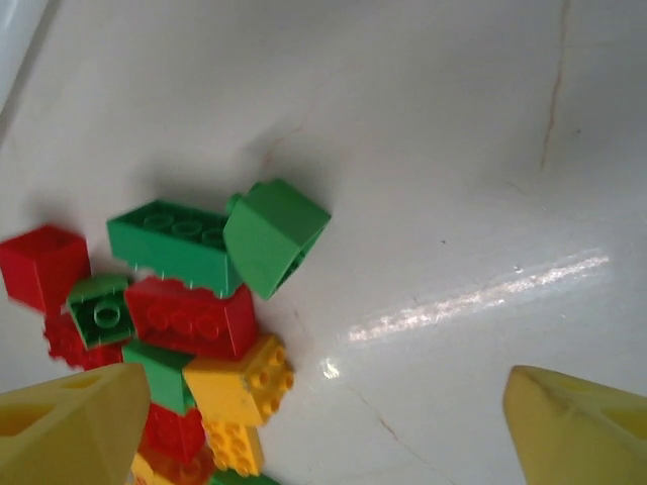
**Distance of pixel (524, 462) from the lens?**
About 8.7 cm.

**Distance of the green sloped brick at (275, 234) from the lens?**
About 14.1 cm.

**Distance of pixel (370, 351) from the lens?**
About 18.6 cm.

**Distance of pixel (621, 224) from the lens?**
About 12.7 cm.

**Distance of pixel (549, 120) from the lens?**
About 12.4 cm.

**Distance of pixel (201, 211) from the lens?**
About 18.8 cm.

